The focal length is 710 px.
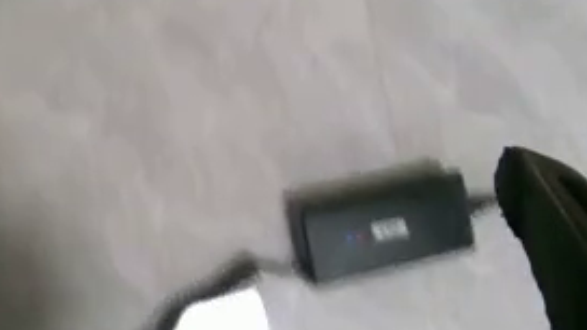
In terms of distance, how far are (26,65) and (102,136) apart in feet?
0.37

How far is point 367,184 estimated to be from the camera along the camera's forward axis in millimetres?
849

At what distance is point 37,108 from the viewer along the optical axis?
0.74 m

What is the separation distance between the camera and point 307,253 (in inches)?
32.64

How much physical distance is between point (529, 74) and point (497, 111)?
0.203 feet

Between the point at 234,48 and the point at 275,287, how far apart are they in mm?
282

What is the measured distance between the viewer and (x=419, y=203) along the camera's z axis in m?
0.84

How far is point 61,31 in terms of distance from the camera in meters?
0.75

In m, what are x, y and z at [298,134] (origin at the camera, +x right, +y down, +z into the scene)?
(0.004, -0.036, 0.836)

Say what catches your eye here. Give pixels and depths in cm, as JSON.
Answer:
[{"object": "black adapter", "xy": [383, 218], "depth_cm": 83.0}]

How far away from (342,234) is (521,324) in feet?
0.89

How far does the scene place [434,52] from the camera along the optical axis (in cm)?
88.5

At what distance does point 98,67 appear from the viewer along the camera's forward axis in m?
0.76

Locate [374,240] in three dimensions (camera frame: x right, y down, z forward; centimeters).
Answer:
(8.9, 8.6, 83.0)

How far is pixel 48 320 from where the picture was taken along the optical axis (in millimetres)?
751
